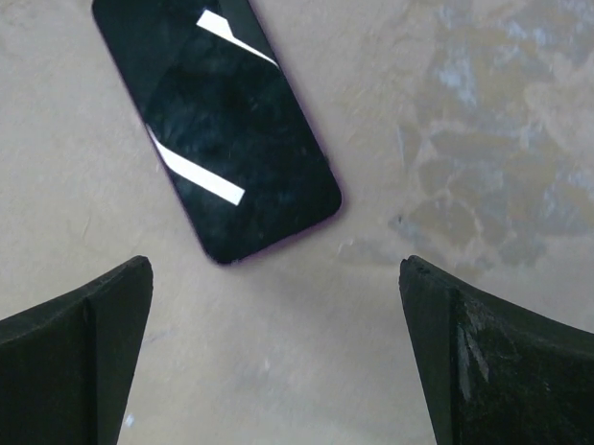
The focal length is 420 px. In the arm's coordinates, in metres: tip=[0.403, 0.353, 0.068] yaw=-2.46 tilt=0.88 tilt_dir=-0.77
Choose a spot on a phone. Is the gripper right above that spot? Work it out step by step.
Phone: at (231, 135)
Going straight down, the gripper lands at: (292, 251)
Error right in the image ≈ -0.027 m
Error up in the image ≈ 0.054 m
Image right, in the arm's axes = (cos(yaw), sin(yaw)) = (cos(-2.46), sin(-2.46)) = (-0.777, -0.630)
Image up, in the arm's axes = (-sin(yaw), cos(yaw)) = (0.630, -0.777)
Move = error right · image right + error up · image up = -0.027 · (-0.777, -0.630) + 0.054 · (0.630, -0.777) = (0.055, -0.025) m
New position = tip + move = (0.403, 0.353) + (0.055, -0.025) = (0.458, 0.328) m
Distance to move = √(0.055² + (-0.025)²) = 0.060 m
Lined up (within 0.02 m)? 0.060 ≥ 0.02, so no
